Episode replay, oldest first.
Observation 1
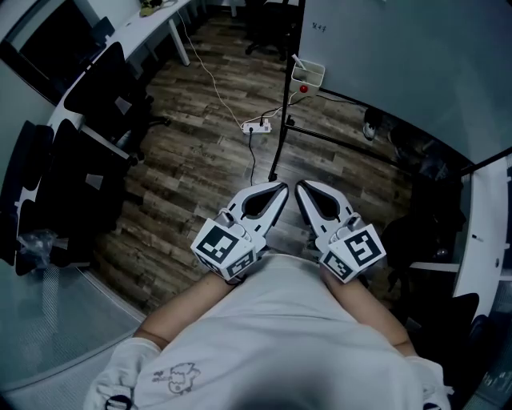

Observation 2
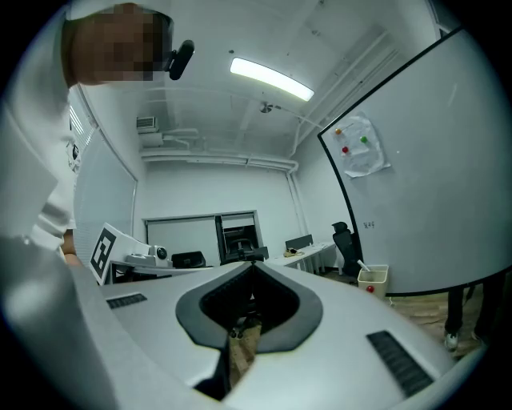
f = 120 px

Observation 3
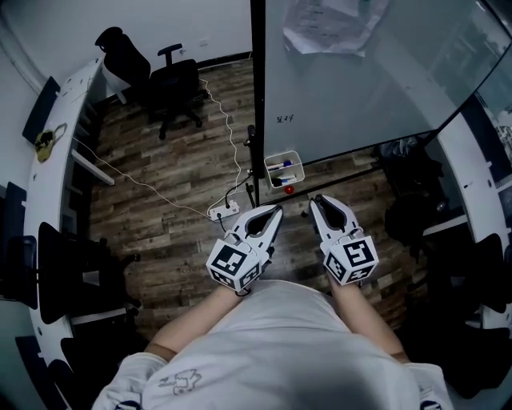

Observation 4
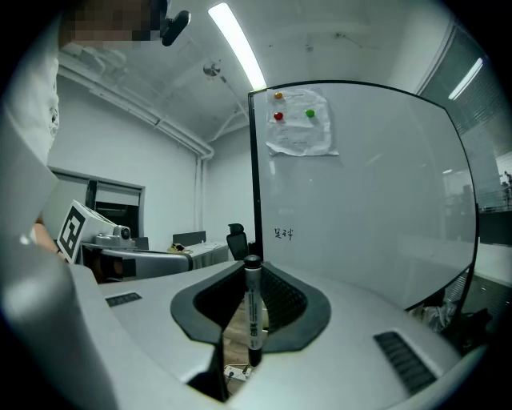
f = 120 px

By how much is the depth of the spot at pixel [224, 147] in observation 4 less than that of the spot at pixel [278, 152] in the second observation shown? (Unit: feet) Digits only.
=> 1.6
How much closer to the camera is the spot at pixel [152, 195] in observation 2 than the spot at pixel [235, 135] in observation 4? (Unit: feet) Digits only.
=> 2.8
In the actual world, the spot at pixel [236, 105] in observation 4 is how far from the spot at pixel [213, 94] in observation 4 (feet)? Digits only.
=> 1.8
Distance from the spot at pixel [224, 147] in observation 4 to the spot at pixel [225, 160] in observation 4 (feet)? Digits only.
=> 1.2
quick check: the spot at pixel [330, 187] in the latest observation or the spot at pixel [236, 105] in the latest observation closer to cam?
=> spot at pixel [330, 187] in the latest observation
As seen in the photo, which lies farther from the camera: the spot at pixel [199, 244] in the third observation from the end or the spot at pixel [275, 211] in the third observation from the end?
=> spot at pixel [275, 211] in the third observation from the end
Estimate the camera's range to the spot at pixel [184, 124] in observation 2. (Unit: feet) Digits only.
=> 6.7
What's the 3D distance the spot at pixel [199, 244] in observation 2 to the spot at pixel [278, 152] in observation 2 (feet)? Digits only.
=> 9.8
